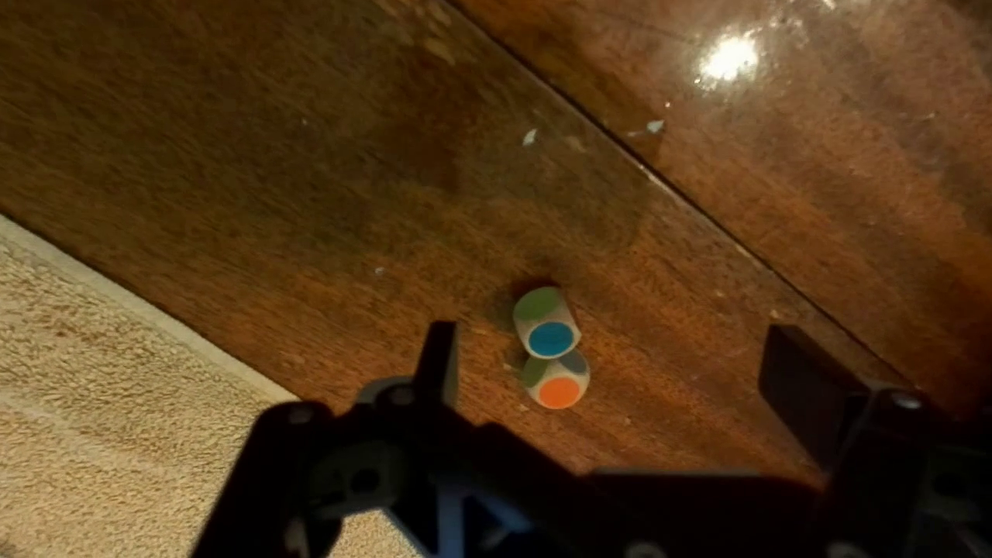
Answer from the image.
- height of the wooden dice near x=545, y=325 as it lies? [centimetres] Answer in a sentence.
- It's 2.0 cm tall.
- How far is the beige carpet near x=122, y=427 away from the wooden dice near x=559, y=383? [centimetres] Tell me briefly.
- Approximately 18.1 cm.
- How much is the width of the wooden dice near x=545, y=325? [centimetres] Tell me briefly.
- Maybe 2.0 cm.
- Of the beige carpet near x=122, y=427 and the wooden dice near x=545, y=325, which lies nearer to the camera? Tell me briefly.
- The wooden dice, by the look of it.
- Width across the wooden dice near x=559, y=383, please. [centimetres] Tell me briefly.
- About 2.5 cm.
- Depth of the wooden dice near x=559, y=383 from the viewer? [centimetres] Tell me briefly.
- Roughly 21.5 cm from the viewpoint.
